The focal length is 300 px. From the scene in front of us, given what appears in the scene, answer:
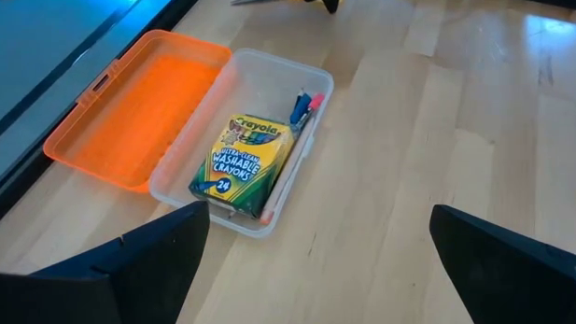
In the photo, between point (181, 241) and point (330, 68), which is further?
point (330, 68)

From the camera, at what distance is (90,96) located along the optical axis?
379 mm

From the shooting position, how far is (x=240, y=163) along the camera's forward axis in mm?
306

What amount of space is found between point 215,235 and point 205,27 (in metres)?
0.331

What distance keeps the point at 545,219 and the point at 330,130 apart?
24.7cm

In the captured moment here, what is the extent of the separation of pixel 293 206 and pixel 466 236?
0.243 meters

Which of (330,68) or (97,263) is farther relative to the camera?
(330,68)

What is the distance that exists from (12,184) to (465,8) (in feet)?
2.183

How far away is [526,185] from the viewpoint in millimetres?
328

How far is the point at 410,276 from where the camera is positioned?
0.933 feet

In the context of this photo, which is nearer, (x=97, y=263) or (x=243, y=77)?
(x=97, y=263)

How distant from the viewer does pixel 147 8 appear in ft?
1.598

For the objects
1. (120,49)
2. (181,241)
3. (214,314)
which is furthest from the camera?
(120,49)

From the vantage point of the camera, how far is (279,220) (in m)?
0.316

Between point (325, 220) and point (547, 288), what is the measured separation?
255mm

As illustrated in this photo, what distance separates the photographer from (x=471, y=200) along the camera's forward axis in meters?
0.321

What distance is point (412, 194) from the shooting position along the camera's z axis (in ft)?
1.071

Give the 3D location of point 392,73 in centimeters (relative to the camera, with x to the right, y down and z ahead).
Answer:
(14.5, -12.3, 41.7)

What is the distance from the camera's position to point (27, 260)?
0.992ft

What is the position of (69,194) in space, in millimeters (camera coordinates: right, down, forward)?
(-243, 36, 336)

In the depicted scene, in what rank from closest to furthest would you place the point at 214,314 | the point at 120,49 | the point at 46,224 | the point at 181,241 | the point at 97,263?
1. the point at 97,263
2. the point at 181,241
3. the point at 214,314
4. the point at 46,224
5. the point at 120,49

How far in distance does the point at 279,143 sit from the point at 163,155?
0.480ft

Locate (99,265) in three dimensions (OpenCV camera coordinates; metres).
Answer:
(-0.038, 0.021, 0.061)
